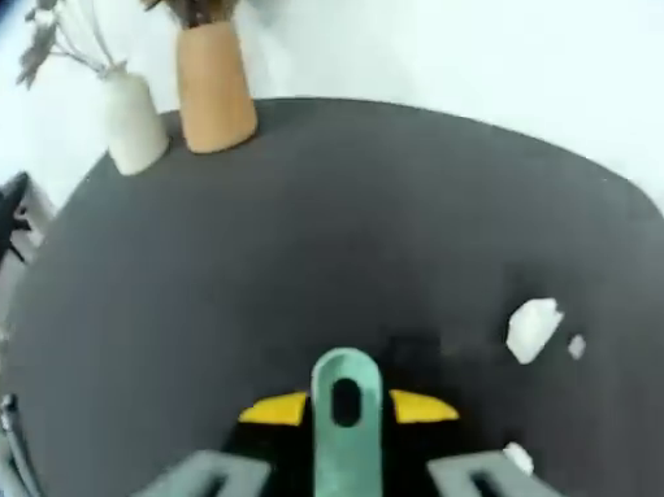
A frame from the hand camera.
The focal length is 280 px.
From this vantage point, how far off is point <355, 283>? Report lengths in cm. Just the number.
17.1
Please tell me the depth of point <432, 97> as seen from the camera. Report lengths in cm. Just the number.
33.3
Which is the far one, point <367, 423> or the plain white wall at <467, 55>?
plain white wall at <467, 55>
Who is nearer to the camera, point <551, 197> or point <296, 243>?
point <296, 243>
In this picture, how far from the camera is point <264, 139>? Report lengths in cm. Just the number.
27.9
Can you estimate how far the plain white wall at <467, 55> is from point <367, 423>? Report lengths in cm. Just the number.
41.1
